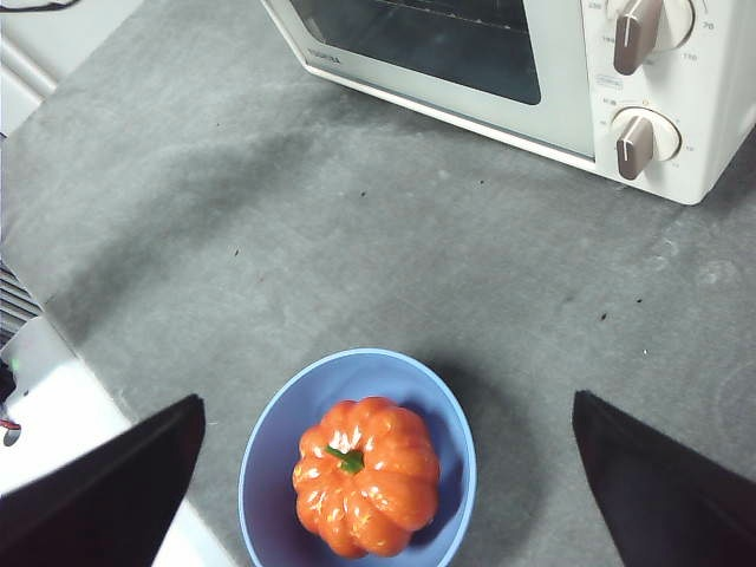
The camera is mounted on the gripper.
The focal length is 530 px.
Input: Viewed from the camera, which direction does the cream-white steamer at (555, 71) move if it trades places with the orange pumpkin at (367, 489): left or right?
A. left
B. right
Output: A. left
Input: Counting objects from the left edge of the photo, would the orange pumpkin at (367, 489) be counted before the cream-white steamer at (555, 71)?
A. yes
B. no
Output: A. yes
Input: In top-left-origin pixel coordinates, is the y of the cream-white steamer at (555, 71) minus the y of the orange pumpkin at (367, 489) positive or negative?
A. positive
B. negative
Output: B. negative
